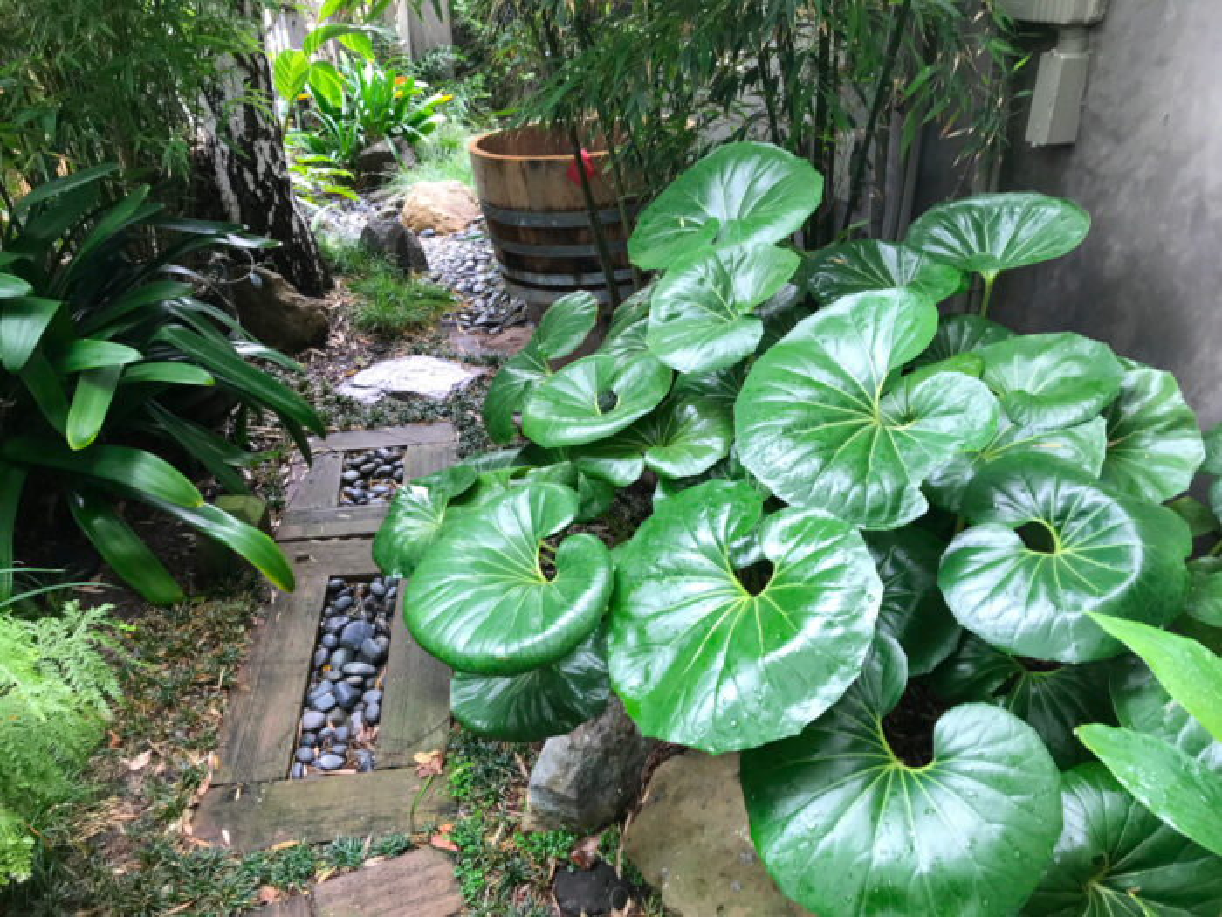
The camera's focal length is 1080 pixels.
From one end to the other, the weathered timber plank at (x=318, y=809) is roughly 0.47 metres.
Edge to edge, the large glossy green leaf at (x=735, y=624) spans 0.36 metres.
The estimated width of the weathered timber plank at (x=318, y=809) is 0.11 metres.
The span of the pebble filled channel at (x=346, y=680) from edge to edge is 0.15 metres.
